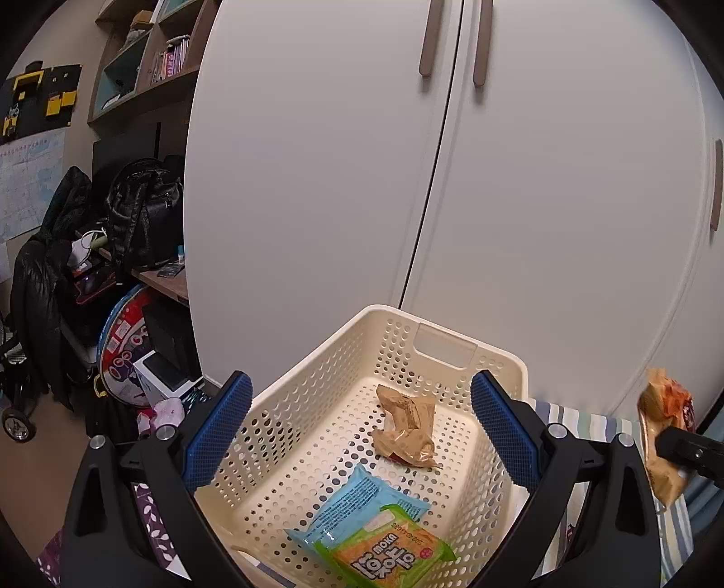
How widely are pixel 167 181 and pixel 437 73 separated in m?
0.771

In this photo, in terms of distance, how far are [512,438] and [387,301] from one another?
30.0cm

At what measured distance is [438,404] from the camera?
31.3 centimetres

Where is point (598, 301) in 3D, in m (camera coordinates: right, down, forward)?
(0.311, 0.005, 0.261)

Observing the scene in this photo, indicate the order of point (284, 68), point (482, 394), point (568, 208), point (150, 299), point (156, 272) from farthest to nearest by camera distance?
point (150, 299) → point (156, 272) → point (284, 68) → point (568, 208) → point (482, 394)

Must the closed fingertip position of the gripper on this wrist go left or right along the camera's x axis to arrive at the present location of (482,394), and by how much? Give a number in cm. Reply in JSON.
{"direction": "right", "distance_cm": 4.8}

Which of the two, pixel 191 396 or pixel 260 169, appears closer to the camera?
pixel 260 169

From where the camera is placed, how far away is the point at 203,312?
0.524 meters

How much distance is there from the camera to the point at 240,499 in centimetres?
17.0

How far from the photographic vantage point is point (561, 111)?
0.644 feet

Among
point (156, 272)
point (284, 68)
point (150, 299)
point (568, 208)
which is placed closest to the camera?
point (568, 208)

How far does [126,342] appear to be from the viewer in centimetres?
62.9

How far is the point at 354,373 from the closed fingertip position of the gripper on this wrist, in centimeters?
19.3

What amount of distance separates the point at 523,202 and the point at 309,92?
297 millimetres

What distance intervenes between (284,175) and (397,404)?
31.9 cm

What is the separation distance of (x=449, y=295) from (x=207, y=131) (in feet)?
1.504

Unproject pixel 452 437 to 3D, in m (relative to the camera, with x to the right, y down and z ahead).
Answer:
(0.105, 0.159, 0.274)

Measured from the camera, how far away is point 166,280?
59.4 centimetres

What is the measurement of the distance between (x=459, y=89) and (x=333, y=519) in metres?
0.427

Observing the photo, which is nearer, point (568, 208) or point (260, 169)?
point (568, 208)

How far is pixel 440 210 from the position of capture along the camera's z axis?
300mm

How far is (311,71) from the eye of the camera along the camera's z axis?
271 millimetres

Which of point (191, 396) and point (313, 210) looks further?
point (191, 396)

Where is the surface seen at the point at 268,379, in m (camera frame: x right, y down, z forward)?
(-0.183, 0.167, 0.526)

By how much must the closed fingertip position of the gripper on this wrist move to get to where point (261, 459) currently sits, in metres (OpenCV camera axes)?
(-0.076, 0.093, 0.052)

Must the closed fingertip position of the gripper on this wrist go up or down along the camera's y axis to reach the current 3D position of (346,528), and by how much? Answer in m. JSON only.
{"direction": "down", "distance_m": 0.138}

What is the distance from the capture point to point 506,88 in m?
0.212
